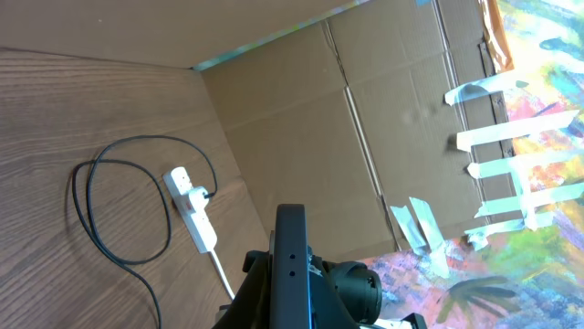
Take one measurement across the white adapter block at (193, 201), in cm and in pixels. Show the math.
True size: about 20.5 cm
Opposite edges: (176, 168), (215, 244)
Size in pixels = sqrt((215 - 176)^2 + (244 - 168)^2) = 85 px
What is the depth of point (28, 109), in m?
0.421
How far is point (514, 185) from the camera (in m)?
0.928
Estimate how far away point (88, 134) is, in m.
0.503
